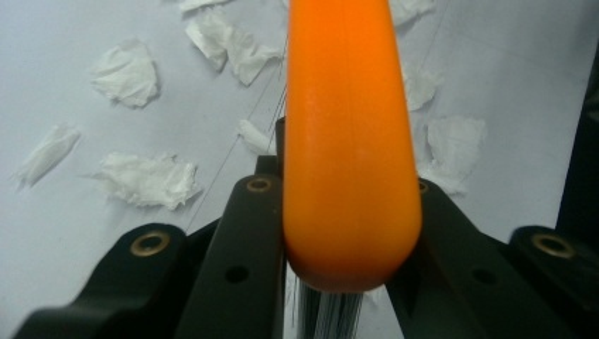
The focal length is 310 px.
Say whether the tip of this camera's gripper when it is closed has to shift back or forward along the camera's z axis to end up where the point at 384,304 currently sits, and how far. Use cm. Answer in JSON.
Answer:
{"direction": "forward", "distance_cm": 6.6}

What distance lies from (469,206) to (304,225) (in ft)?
0.53

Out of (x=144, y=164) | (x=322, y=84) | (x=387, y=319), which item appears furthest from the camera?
(x=144, y=164)

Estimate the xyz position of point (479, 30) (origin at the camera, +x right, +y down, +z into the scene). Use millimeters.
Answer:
(132, -103, 224)

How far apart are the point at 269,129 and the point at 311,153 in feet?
0.45

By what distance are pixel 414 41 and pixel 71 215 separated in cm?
25.5

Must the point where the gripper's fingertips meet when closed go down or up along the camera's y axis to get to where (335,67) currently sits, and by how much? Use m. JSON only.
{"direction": "up", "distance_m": 0.019}

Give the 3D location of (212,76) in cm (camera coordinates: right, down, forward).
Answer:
(-6.0, -6.4, 21.1)

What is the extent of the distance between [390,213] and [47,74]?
0.26 meters

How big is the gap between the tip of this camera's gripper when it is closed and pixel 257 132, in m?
0.10

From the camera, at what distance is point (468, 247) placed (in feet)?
0.20

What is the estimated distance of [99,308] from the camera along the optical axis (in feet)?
0.16

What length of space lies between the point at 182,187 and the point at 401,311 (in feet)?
0.50

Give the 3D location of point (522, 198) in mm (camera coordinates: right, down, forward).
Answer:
(139, 18, 190)

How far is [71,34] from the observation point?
0.22 m

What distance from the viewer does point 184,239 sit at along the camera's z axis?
0.07 m

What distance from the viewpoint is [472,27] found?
0.23 meters

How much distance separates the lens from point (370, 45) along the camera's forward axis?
0.241 feet

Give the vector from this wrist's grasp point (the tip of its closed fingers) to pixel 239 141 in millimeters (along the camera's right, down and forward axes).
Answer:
(-44, -13, 91)

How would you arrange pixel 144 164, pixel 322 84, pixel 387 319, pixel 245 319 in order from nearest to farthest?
pixel 245 319, pixel 322 84, pixel 387 319, pixel 144 164

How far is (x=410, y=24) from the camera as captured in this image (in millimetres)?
223

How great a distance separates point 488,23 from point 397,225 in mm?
235

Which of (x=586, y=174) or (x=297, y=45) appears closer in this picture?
(x=297, y=45)

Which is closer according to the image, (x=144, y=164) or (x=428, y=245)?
(x=428, y=245)

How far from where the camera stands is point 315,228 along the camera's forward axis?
63mm

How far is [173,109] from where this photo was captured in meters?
0.20

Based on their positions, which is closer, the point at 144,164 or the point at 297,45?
the point at 297,45
